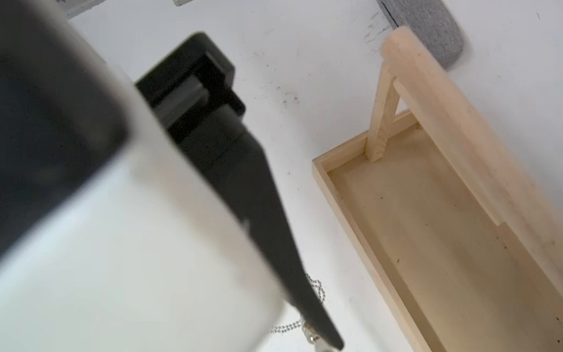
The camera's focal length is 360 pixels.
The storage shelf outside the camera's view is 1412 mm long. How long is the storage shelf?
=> 1412 mm
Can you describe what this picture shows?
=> A close-up view past a black and white gripper shows a light wooden tray with a raised bar, a grey object and a thin beaded chain on a white surface.
What is the distance between the camera and the spot at (337, 243)?
=> 39.1 centimetres.
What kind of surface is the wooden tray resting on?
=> A white surface
The spot near (449, 254) — depth?
=> 37.3 centimetres.
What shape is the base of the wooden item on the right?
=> Rectangular
